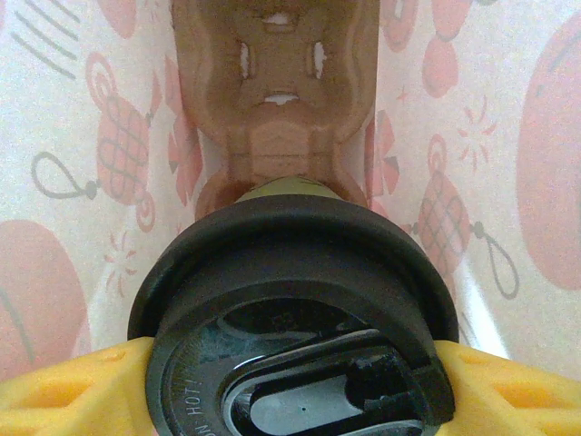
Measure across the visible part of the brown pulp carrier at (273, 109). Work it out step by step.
Real size ~ 10.1 cm
Endpoints: (186, 109), (371, 109)
Size in the image = 371 - 186 = 185 px
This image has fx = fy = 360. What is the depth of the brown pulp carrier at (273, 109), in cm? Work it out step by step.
Depth = focal length * real size / size in the image = 360 * 10.1 / 185 = 19.7 cm
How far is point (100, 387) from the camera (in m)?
0.066
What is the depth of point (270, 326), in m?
0.075
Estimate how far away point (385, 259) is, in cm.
8.3
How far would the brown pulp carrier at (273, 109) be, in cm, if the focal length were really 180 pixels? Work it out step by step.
Depth = focal length * real size / size in the image = 180 * 10.1 / 185 = 9.8 cm
